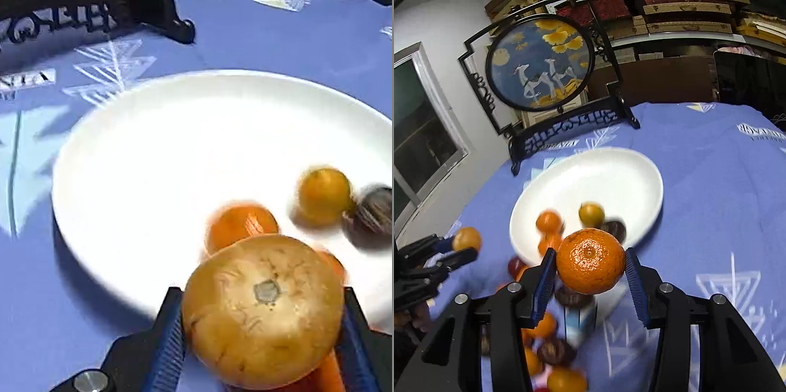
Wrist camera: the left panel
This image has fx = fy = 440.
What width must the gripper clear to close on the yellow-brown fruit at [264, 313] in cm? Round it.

4 cm.

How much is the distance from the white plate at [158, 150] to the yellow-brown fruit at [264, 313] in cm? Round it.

25 cm.

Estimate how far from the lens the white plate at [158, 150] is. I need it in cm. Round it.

33 cm.

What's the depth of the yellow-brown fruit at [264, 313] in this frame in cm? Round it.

10 cm.

